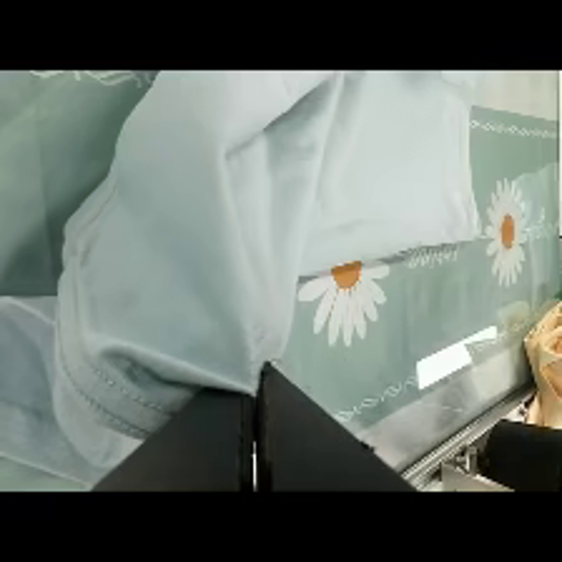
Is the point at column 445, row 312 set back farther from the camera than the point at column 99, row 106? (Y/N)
Y.
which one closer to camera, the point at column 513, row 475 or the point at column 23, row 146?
The point at column 23, row 146.
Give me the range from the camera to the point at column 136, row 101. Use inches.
12.2in.
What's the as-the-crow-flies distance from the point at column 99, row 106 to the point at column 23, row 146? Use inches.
1.8in.
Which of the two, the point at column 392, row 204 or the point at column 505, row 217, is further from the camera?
The point at column 505, row 217.
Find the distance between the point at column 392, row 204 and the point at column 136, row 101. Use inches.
9.5in.
